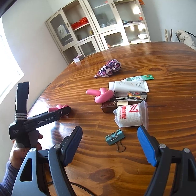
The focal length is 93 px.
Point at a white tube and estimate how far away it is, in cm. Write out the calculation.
Location: (128, 86)
Endpoints: (108, 86), (148, 86)
Apparent span = 148 - 108 = 40 px
Physical span ≈ 10.2 cm
Depth = focal length · physical span / apparent span = 93 · 10.2 / 40 = 23.7 cm
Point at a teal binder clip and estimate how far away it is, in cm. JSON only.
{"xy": [115, 138], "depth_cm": 15.1}
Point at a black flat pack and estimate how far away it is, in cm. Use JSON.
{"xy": [130, 95], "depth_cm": 20.9}
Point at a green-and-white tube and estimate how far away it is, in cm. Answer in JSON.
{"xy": [139, 78], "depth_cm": 24.6}
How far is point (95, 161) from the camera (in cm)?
14.1
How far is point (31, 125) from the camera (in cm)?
12.3
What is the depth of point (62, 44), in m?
1.44
